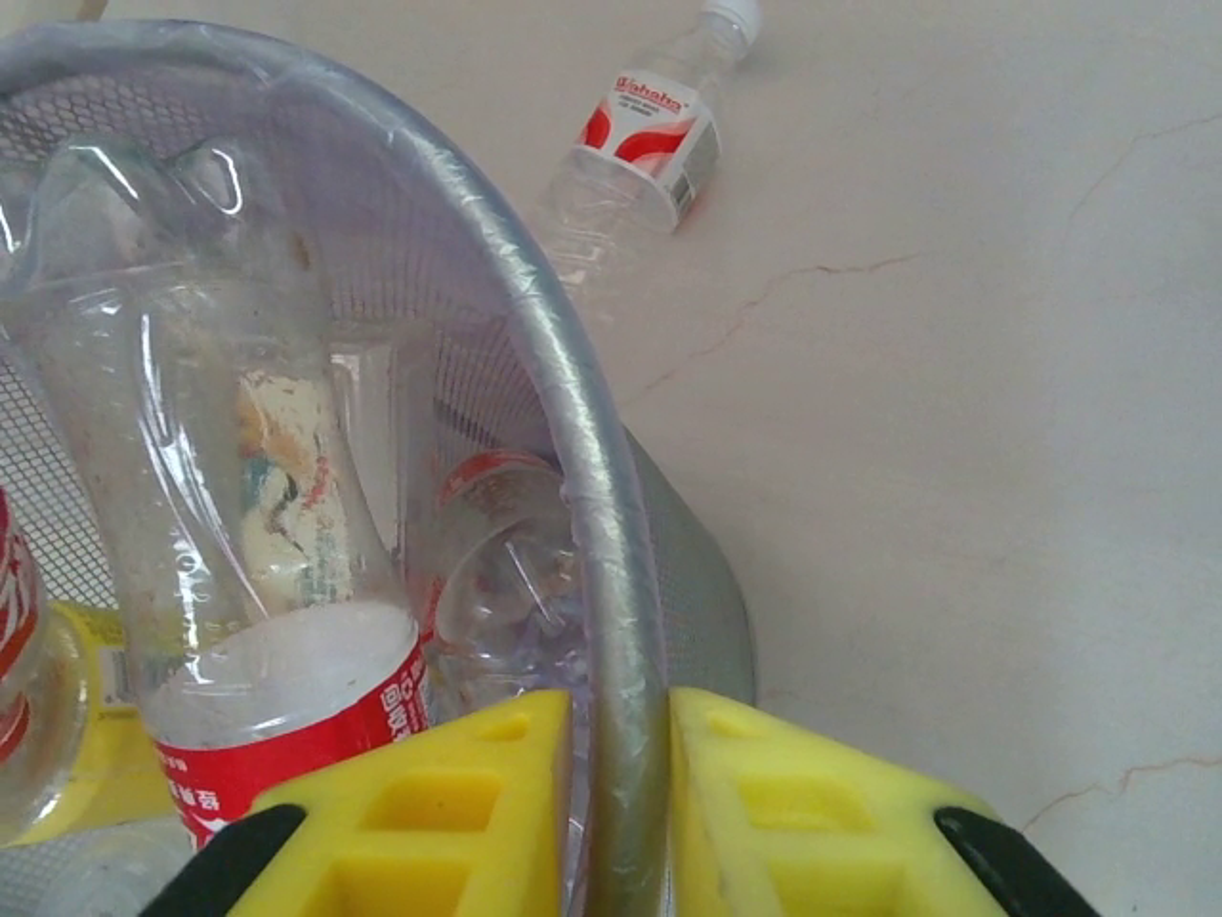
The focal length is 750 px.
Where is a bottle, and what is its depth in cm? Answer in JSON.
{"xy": [631, 180], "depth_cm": 36.5}
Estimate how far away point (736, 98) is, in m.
0.42
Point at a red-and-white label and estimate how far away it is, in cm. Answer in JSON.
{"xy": [214, 782], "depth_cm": 15.2}
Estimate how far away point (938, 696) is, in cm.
32.1
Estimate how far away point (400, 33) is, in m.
0.52
